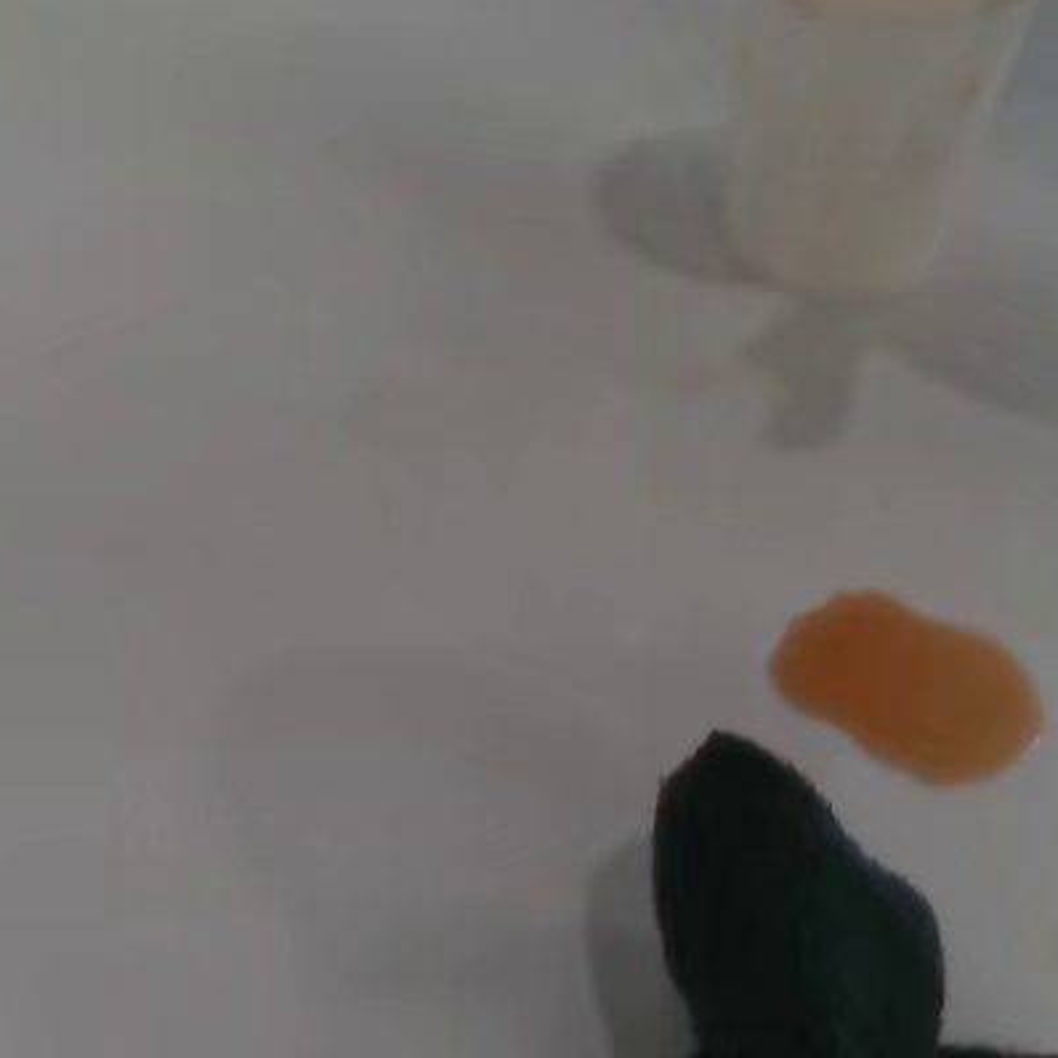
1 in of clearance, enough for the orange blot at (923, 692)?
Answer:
nope
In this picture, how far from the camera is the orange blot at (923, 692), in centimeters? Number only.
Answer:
29.4
